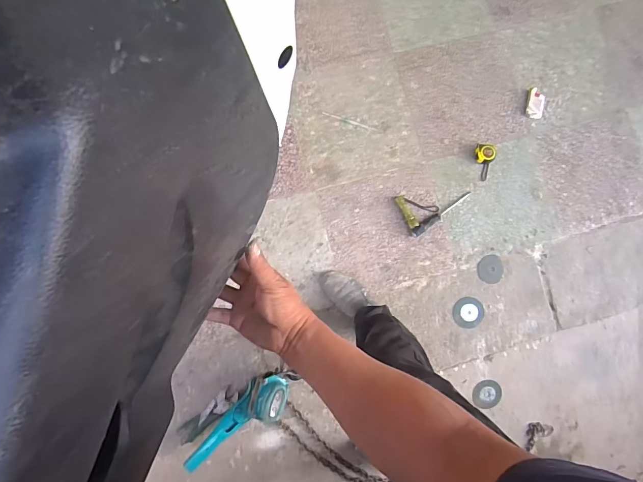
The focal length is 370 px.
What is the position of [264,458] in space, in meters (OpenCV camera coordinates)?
(-0.178, 0.711, 1.228)

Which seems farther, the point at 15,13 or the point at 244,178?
the point at 244,178

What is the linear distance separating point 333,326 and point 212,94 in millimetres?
1098

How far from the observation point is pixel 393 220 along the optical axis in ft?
4.002

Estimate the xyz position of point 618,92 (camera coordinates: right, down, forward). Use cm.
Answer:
(112.6, -56.3, 126.8)

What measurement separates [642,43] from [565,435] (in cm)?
148.4

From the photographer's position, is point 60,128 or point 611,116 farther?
point 611,116

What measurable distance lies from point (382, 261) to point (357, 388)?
2.721ft

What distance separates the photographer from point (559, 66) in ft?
4.200

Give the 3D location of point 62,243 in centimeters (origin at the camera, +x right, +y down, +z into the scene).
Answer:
(-9.1, 0.1, 14.2)

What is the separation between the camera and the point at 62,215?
5.53 inches

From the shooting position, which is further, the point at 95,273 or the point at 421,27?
the point at 421,27

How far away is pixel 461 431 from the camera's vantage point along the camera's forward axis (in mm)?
344

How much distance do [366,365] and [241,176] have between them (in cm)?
25.8

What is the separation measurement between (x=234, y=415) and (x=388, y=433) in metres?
0.919

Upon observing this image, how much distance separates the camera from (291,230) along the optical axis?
1235 mm

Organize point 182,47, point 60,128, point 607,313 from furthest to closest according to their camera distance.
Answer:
point 607,313, point 182,47, point 60,128

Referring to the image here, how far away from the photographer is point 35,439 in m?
0.157

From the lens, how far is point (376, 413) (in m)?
0.393

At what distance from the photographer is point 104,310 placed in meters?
0.180

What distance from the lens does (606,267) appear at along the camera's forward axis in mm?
1196

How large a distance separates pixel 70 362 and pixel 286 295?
32.3 centimetres

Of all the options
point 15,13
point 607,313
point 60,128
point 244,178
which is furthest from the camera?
point 607,313
